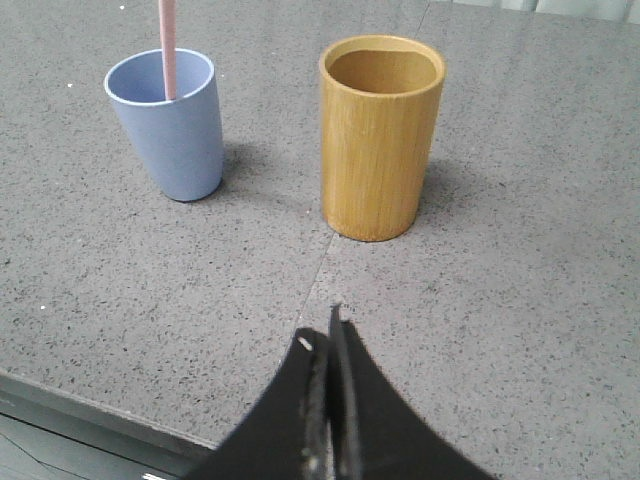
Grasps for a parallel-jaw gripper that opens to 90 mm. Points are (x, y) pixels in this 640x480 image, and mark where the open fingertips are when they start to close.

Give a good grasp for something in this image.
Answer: [[313, 99], [445, 106]]

